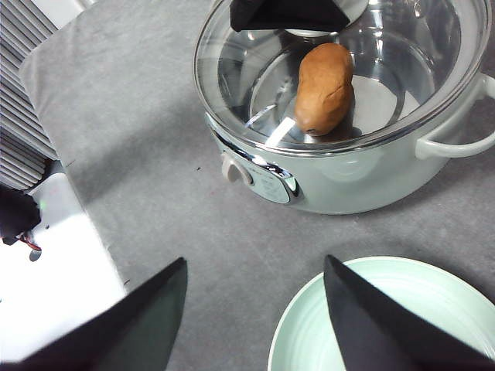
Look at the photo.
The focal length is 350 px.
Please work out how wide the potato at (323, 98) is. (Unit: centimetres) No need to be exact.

5

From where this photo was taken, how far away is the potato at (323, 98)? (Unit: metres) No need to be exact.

0.32

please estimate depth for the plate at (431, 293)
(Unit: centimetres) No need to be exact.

30

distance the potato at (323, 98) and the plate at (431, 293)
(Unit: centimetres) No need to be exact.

19

